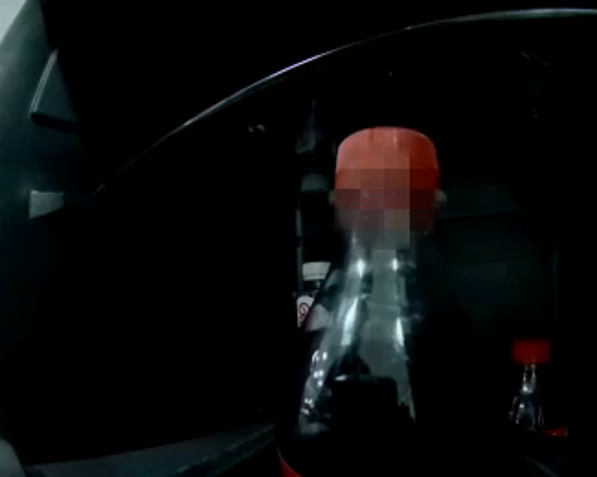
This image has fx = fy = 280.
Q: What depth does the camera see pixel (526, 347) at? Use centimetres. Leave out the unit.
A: 15.0
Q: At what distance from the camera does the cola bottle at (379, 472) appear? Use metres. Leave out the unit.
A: 0.047
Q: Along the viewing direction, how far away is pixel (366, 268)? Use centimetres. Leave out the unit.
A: 6.6
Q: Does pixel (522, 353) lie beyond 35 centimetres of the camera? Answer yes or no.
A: No
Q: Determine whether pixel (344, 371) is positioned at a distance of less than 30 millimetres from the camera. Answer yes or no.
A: No
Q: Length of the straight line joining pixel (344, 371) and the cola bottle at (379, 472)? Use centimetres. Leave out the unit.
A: 2.5
